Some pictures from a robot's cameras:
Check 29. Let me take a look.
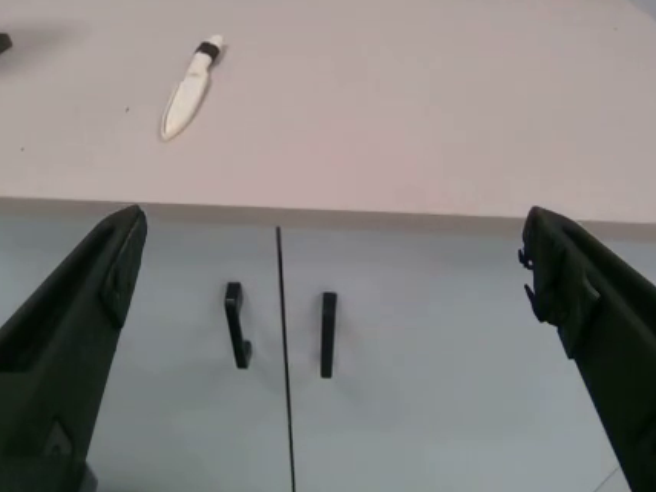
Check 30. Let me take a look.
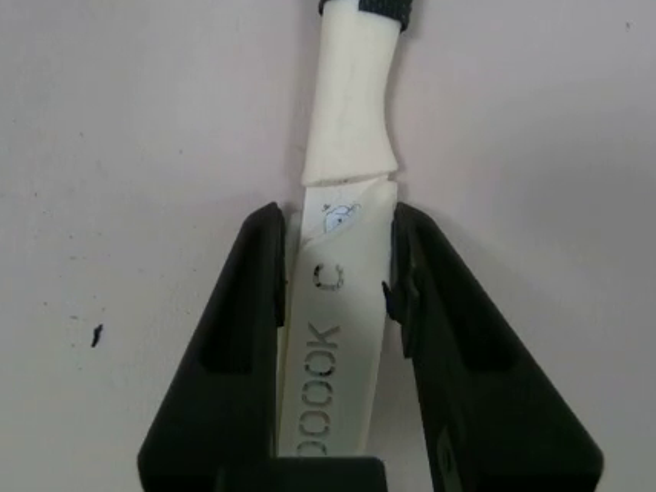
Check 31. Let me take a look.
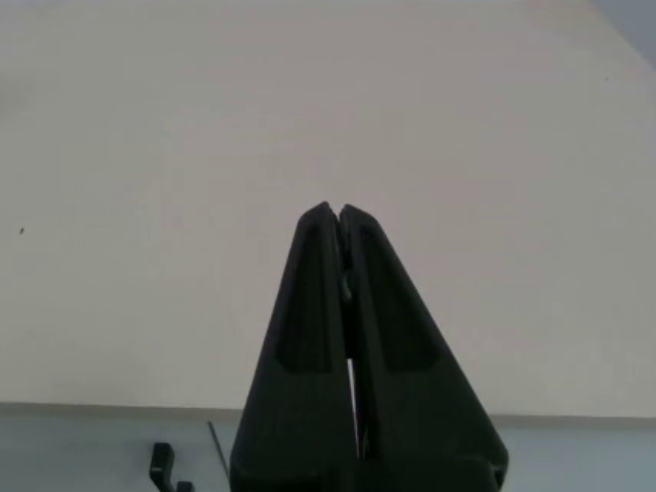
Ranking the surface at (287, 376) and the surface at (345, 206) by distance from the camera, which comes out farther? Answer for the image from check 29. surface at (287, 376)
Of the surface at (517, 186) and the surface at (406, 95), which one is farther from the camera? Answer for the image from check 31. surface at (406, 95)
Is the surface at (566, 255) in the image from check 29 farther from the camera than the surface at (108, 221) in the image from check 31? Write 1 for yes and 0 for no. 0
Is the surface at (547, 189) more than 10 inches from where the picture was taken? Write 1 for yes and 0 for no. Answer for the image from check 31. 1
